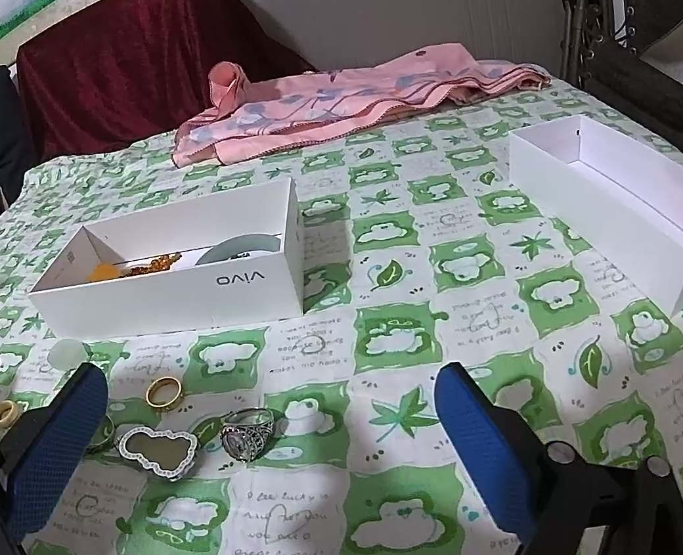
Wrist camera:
camera depth of pixel [356, 343]:
20.5 cm
estimated depth of pixel [383, 29]:
71.5 cm
estimated depth of pixel [565, 358]:
17.3 cm
pixel [194, 506] distance from viewpoint:
14.3 cm
pixel [84, 86] or pixel [91, 336] farther away:
pixel [84, 86]
